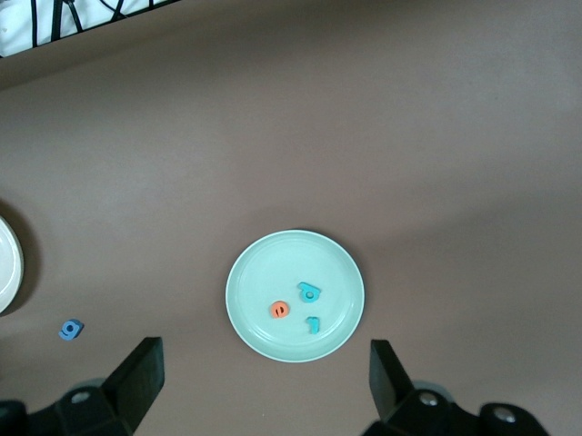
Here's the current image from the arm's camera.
Prompt: If I wanted my jaws lined up with the blue plate seen at column 287, row 263, how far would I slide sideways in cm?
Response: That's 0.6 centimeters to the right.

Prompt: Robot, how far forward along the tool axis is the blue plate seen at column 287, row 263 from your fingertips in cm?
Response: 35.0 centimeters in the pointing direction.

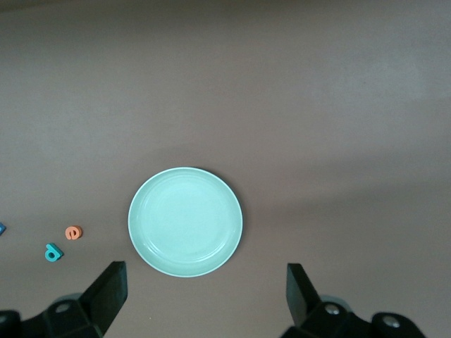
Prompt: If I wanted my jaws lined up with the round mid-blue plate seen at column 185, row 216, how far would I slide sideways in cm?
Response: That's 6.1 centimeters to the left.

Prompt: Robot, how far forward along the tool axis is the round mid-blue plate from your fingertips in cm?
Response: 32.5 centimeters in the pointing direction.

